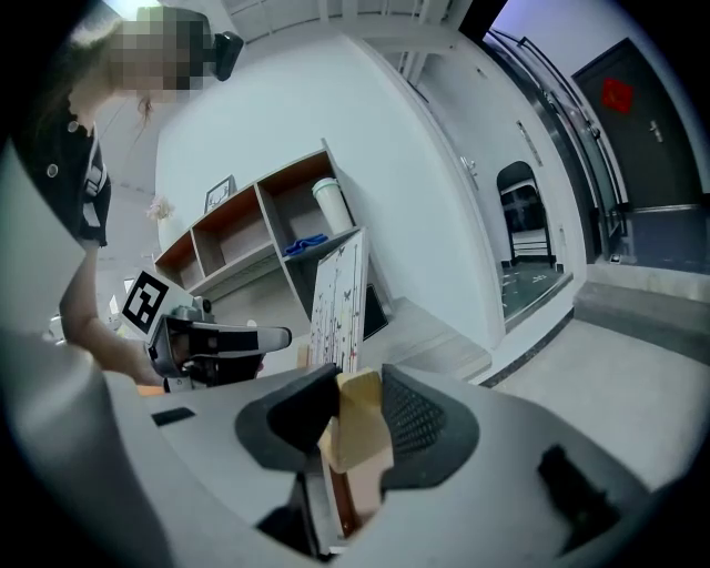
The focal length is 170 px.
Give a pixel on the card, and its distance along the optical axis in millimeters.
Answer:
(336, 298), 130 millimeters

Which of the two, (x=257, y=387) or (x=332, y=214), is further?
(x=332, y=214)

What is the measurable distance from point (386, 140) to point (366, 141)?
8.1cm

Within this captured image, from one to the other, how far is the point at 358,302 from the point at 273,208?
1.898 feet

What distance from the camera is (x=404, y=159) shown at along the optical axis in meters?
0.556

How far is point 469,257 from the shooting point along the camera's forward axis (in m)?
0.611

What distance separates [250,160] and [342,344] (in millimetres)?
836

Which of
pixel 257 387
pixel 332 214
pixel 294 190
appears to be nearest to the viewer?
pixel 257 387

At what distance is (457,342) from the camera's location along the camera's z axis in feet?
0.793

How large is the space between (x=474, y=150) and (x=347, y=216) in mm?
1831

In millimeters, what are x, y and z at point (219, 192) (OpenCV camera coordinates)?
(-587, -385, 526)

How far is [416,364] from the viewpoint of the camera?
235 millimetres

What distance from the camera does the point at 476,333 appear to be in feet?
2.153

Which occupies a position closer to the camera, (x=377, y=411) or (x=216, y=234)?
(x=377, y=411)

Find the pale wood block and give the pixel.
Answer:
(362, 437)

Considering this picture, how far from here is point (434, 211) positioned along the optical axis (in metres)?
0.586

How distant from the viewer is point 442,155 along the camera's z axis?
1.765ft

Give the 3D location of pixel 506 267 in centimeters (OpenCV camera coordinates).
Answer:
(156.0, -17.4, 143.0)

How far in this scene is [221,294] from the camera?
584 mm
